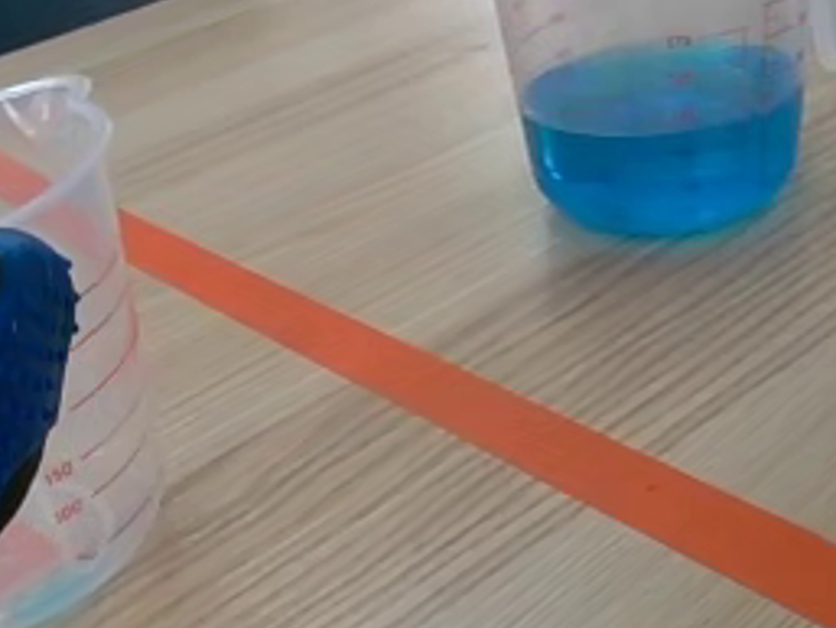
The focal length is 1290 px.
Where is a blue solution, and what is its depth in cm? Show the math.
Position in the image: (655, 141)
Edges: (527, 148), (800, 134)
Apparent size = √((800 - 527)² + (148 - 134)²) = 273 px
Physical size ≈ 7.4 cm
Depth = focal length × physical size / apparent size = 1290 × 7.4 / 273 = 35.0 cm
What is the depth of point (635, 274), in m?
0.340
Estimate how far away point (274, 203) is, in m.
0.421
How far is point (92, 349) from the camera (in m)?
0.232
